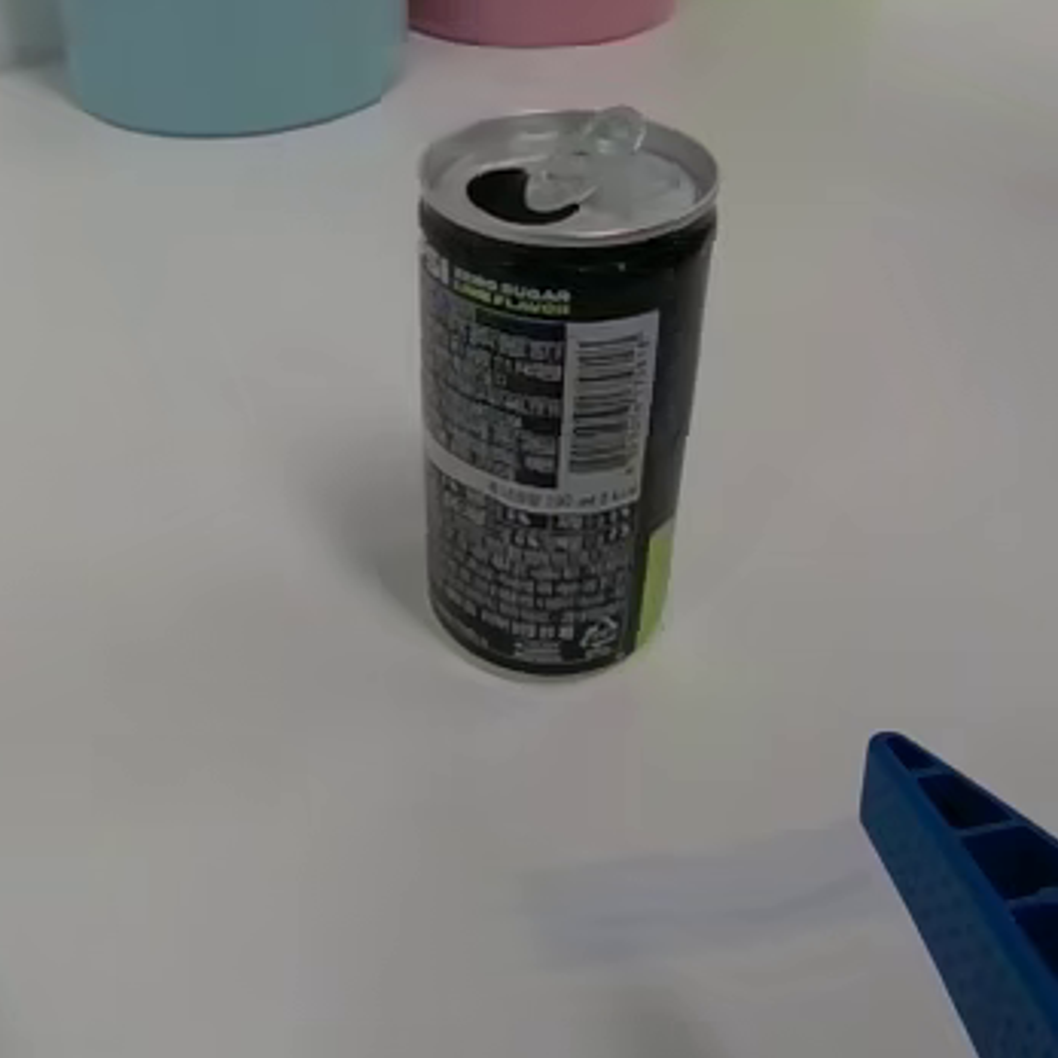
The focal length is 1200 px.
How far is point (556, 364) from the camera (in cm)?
20.2
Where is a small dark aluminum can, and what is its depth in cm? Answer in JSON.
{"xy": [559, 407], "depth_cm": 20.7}
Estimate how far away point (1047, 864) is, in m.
0.120
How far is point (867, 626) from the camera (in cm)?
25.6
